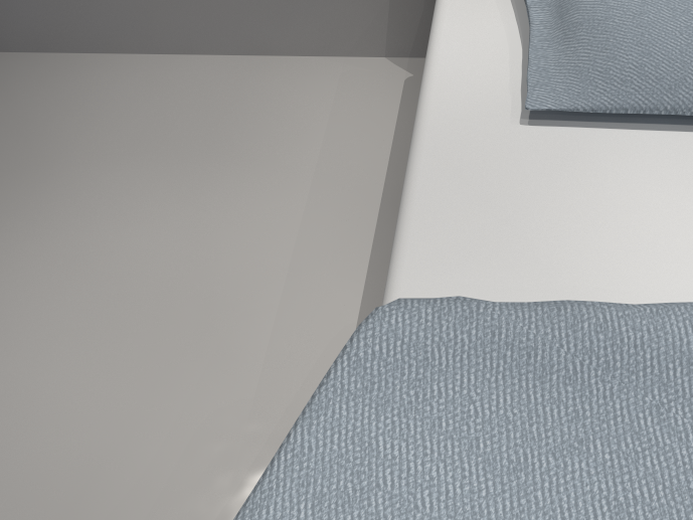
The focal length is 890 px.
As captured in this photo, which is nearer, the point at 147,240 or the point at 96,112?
the point at 147,240

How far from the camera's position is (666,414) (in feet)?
3.85

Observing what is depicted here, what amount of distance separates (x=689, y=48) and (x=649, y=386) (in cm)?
64

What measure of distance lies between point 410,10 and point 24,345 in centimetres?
121

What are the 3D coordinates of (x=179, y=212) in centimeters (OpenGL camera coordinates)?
(-38, 11, -202)

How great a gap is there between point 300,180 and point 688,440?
1150mm

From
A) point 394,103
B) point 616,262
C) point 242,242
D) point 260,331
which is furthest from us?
point 394,103

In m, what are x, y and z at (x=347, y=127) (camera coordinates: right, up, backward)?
(0.00, 0.33, -2.18)

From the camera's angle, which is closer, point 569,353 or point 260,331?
point 569,353

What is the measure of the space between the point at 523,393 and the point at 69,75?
164 centimetres

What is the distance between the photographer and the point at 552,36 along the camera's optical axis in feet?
5.29

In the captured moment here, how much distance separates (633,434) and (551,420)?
0.10 m

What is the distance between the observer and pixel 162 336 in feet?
5.97

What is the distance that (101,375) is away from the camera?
5.79 ft

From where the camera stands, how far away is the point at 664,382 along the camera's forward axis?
119cm

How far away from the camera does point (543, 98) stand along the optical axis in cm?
155

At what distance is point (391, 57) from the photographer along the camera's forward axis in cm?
234

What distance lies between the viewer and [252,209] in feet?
6.64

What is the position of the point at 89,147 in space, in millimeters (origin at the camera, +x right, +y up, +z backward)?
(-629, 275, -2164)

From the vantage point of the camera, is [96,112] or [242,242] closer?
[242,242]

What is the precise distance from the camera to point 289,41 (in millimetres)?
2322

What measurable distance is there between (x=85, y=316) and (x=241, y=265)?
34 centimetres

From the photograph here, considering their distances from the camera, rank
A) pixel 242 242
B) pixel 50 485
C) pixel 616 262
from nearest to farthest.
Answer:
pixel 616 262 < pixel 50 485 < pixel 242 242
